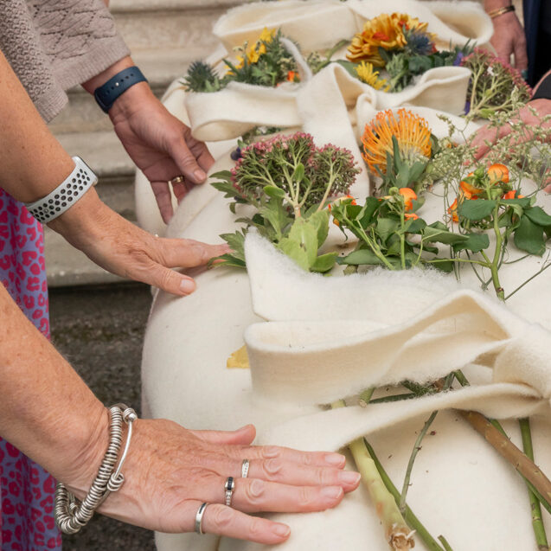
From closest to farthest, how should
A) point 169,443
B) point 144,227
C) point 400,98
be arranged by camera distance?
point 169,443 → point 400,98 → point 144,227

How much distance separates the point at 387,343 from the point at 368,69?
0.65 metres

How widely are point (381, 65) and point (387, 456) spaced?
772mm

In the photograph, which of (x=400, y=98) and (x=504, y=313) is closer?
(x=504, y=313)

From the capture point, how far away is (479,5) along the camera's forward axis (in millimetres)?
1211

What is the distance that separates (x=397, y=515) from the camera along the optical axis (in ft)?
1.46

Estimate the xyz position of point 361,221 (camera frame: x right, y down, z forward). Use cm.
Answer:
(9, -5, 66)

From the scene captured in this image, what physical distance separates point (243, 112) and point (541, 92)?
43 cm

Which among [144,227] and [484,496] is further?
[144,227]

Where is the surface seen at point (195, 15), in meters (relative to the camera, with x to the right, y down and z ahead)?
(-0.30, -0.98, 2.47)

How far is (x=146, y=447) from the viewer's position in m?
0.57

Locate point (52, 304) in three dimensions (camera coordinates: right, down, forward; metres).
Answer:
(-0.74, 0.09, 2.18)

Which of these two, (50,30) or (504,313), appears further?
(50,30)

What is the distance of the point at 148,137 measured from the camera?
112cm

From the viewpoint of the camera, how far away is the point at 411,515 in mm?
465

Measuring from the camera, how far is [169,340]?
0.75m

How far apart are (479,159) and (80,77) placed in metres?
0.64

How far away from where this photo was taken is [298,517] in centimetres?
50

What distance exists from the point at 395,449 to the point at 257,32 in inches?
35.2

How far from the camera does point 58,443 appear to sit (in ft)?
1.82

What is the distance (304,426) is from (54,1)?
2.65ft

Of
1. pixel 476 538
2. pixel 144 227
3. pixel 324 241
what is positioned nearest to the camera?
pixel 476 538

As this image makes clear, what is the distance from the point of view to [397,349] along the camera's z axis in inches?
20.2
